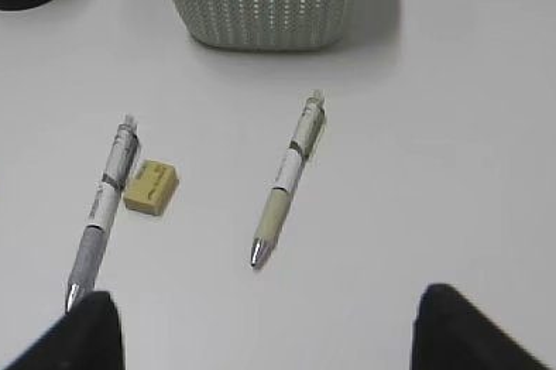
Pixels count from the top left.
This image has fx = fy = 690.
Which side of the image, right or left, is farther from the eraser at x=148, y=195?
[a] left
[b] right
b
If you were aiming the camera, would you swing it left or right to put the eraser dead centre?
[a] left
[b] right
a
